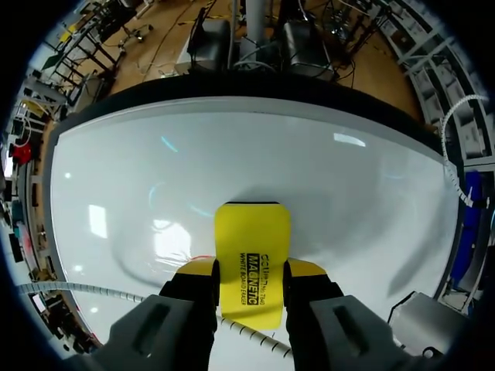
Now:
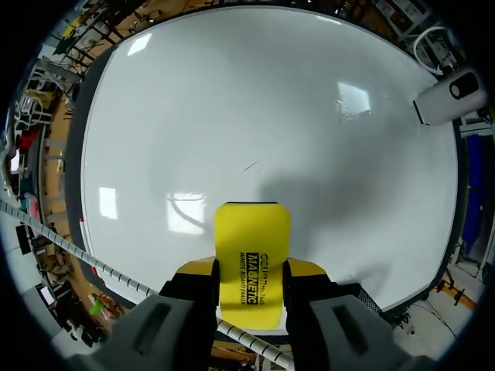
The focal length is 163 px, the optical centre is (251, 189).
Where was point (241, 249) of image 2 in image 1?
moved
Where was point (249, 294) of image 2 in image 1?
moved
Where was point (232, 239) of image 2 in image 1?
moved
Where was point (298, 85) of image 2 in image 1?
hidden
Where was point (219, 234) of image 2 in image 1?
moved
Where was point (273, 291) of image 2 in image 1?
moved
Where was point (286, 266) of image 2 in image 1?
on the gripper
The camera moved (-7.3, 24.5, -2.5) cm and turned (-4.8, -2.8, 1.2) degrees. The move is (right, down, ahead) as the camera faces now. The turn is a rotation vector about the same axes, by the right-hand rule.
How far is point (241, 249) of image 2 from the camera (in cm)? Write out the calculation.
In image 1: it moved, so can't triangulate
Estimated depth: about 9.4 cm
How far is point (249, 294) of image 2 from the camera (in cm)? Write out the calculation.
In image 1: it moved, so can't triangulate
Estimated depth: about 9.3 cm
